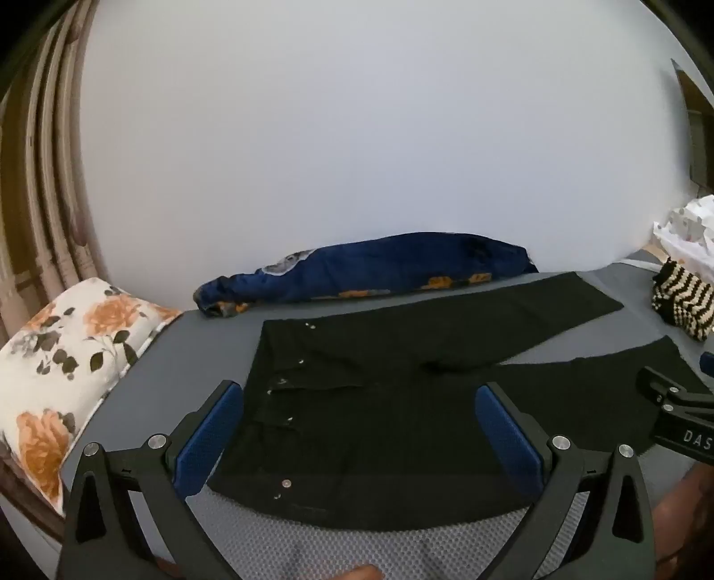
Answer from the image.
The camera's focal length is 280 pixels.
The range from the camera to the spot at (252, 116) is 51 cm.
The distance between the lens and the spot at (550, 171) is 53 cm.
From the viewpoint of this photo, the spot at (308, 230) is 64 cm away.
